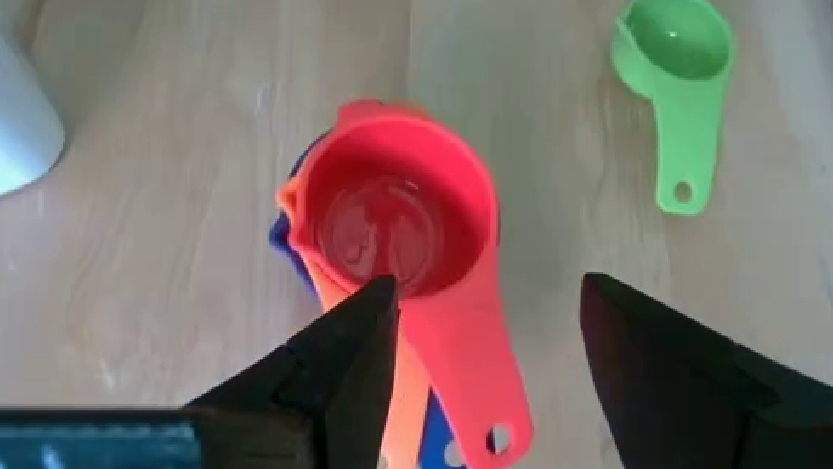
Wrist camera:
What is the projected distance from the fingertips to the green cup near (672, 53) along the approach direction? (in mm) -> Still 242 millimetres.
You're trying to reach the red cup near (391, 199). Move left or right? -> left
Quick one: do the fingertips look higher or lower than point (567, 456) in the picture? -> The fingertips are higher in the picture.
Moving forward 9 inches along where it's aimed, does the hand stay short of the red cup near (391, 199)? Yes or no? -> no
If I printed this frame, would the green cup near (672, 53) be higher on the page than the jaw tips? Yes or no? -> Yes.
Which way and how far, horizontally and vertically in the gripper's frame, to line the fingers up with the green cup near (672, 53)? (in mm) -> Move 130 millimetres to the right and 24 millimetres up.
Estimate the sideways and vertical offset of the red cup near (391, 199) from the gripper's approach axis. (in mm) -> The in-plane displacement from the gripper axis to the red cup near (391, 199) amounts to 28 millimetres to the left and 22 millimetres down.
